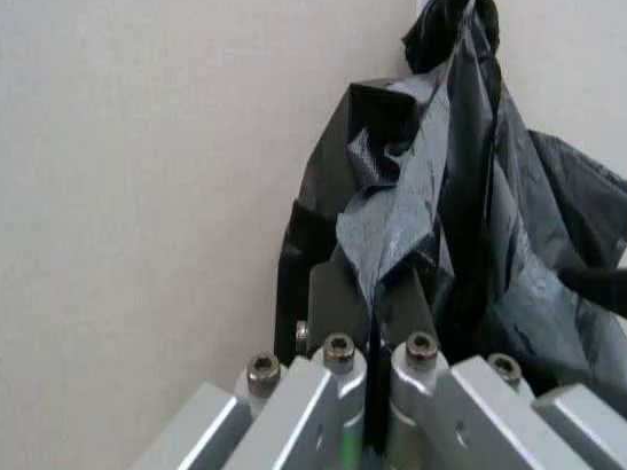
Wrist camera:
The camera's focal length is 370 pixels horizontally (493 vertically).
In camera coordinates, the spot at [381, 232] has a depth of 112 mm.
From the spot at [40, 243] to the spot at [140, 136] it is 93 mm.
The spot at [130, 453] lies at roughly 331 mm from the camera.
